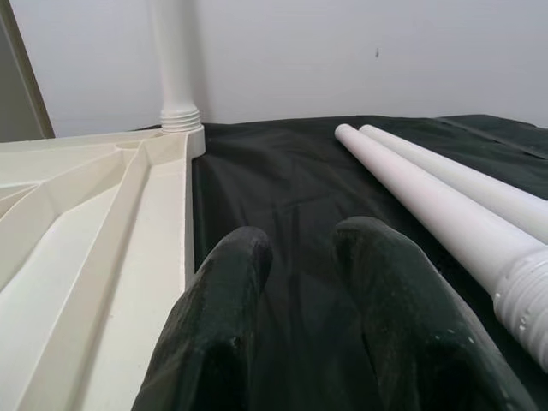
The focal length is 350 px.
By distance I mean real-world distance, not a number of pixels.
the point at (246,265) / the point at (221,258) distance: 0.6 cm
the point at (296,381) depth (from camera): 13.7 cm
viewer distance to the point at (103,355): 14.0 cm
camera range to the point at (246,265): 7.2 cm
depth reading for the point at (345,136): 43.1 cm
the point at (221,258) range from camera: 7.4 cm
